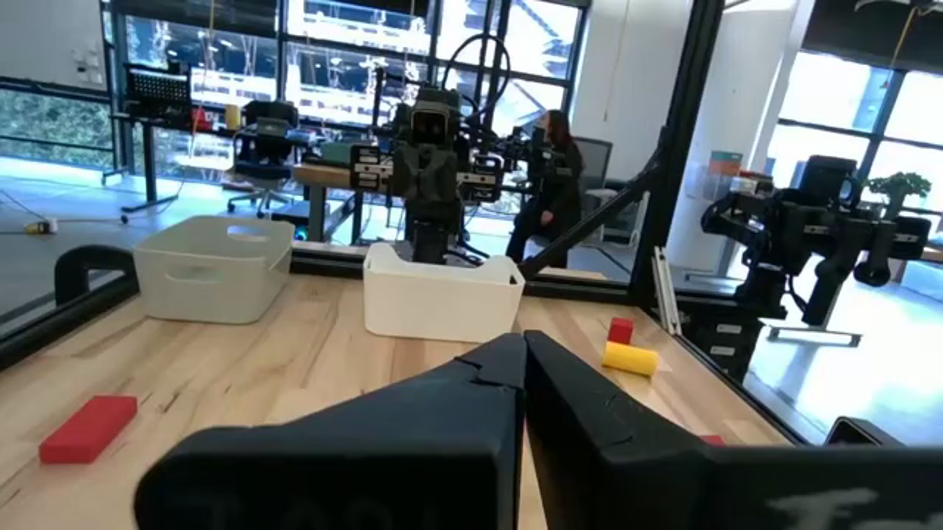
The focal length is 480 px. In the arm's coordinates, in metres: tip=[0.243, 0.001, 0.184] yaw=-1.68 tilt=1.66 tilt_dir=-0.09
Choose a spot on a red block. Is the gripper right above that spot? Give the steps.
Red block: pixel (74, 446)
Going straight down, the gripper lands: below the image
Gap right in the image ≈ -0.263 m
Gap up in the image ≈ 0.180 m
Image right, in the arm's axes = (cos(yaw), sin(yaw)) = (cos(-1.68), sin(-1.68)) = (-0.109, -0.994)
Image up, in the arm's axes = (-sin(yaw), cos(yaw)) = (0.994, -0.109)
Move = gap right × image right + gap up × image up = -0.263 × (-0.109, -0.994) + 0.180 × (0.994, -0.109) = (0.208, 0.242) m
Goal = tip + move = (0.243, 0.001) + (0.208, 0.242) = (0.451, 0.243) m
Length of the move = √(0.208² + 0.242²) = 0.319 m
Lined up (within 0.02 m)? 0.319 ≥ 0.02, so no
